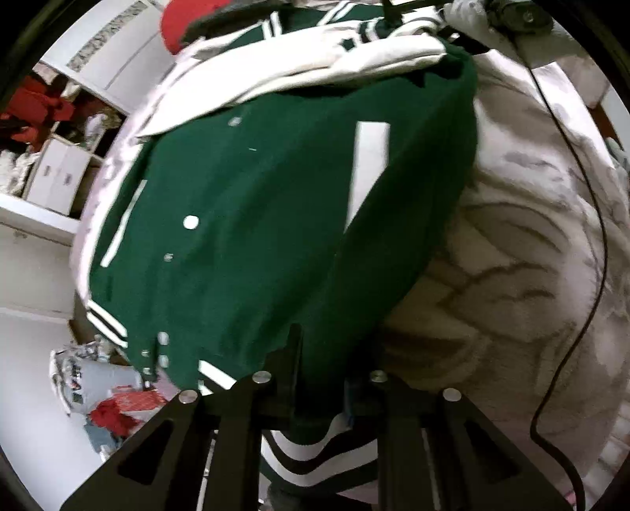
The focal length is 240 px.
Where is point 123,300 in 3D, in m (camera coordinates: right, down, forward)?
(-0.295, 0.051, 0.282)

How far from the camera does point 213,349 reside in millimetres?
198

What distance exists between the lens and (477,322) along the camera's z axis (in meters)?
0.13

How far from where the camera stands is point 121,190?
32.0cm

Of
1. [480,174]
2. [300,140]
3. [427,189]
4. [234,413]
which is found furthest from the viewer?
[300,140]

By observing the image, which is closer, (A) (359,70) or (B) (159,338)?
(A) (359,70)

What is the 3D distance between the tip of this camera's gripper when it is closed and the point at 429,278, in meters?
0.08

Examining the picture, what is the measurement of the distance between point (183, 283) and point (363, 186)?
0.20 m

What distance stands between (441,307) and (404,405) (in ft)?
0.31

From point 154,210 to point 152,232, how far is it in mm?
35

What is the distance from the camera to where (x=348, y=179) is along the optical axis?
175mm

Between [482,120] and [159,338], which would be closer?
[482,120]

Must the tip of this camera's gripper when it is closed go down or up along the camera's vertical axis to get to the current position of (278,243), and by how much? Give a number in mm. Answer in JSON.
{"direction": "up", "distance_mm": 53}

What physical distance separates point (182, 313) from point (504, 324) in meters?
0.29

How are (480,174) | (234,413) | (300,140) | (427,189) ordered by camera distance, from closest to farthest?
(234,413), (427,189), (480,174), (300,140)

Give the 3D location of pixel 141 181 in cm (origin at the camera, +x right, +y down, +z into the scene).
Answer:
(-30.9, -15.3, 32.8)

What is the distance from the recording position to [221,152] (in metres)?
0.24

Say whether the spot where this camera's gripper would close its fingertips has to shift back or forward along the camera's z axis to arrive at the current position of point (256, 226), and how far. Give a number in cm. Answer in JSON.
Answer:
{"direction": "forward", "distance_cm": 6.6}

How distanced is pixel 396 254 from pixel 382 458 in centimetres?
8.1

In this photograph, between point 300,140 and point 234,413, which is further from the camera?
point 300,140

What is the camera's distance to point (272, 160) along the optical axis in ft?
0.66

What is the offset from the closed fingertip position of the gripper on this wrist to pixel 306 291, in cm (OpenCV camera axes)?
(-0.5, -1.7, 4.0)

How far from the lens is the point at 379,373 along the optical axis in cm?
8.3

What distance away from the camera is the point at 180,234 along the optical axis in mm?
249

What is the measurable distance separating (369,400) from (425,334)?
0.09 m

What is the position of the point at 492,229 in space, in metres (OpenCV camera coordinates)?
(0.125, -0.026, 0.134)

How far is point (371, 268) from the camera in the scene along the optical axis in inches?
4.05
